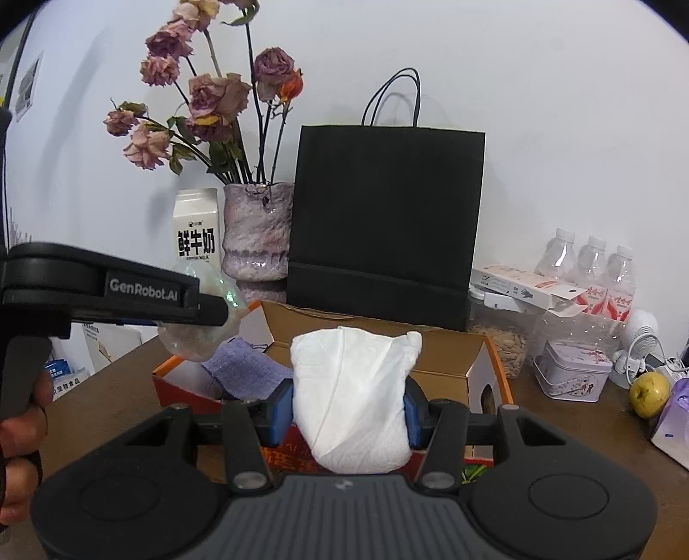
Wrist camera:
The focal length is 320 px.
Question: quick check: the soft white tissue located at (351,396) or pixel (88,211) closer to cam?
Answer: the soft white tissue located at (351,396)

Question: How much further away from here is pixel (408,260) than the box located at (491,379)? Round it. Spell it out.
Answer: eight centimetres

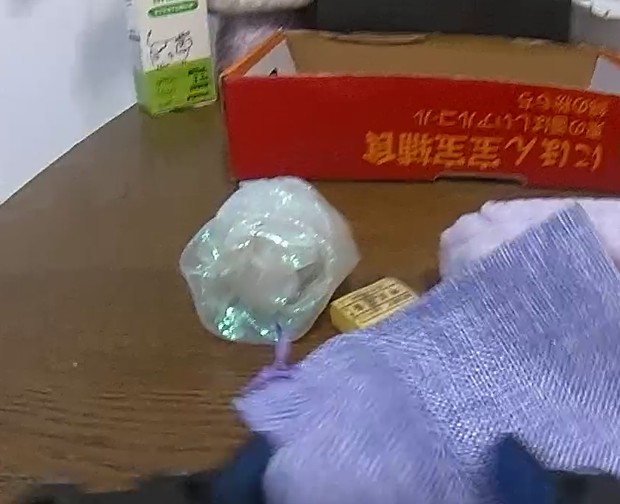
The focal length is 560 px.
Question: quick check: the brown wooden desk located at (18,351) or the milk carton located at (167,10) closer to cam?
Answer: the brown wooden desk

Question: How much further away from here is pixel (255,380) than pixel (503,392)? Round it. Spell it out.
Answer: four centimetres

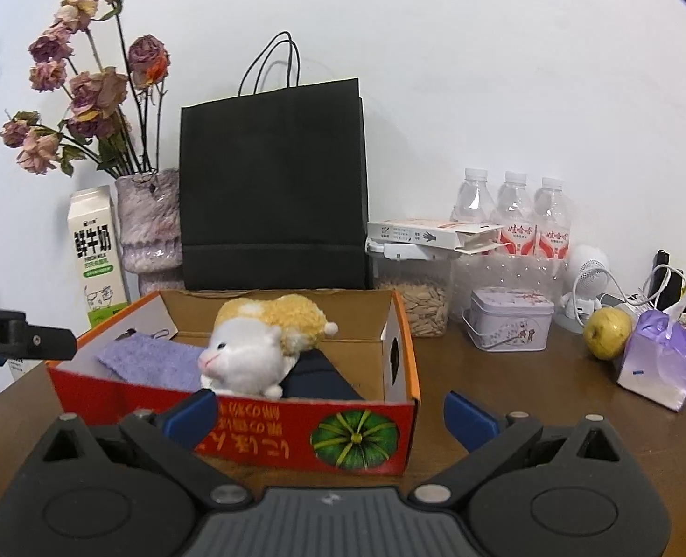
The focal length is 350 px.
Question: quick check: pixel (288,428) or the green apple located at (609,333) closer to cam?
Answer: pixel (288,428)

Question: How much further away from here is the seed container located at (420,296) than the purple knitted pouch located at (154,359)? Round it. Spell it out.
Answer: ten centimetres

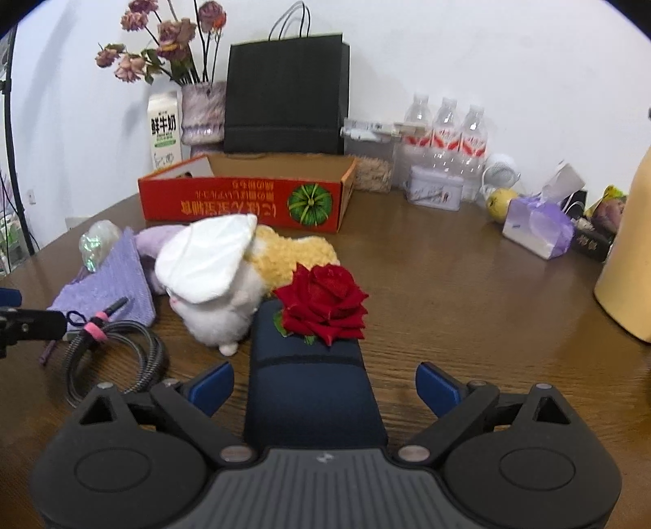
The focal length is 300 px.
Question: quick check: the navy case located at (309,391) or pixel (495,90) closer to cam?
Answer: the navy case located at (309,391)

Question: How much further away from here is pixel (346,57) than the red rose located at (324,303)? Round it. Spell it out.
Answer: twenty-nine centimetres

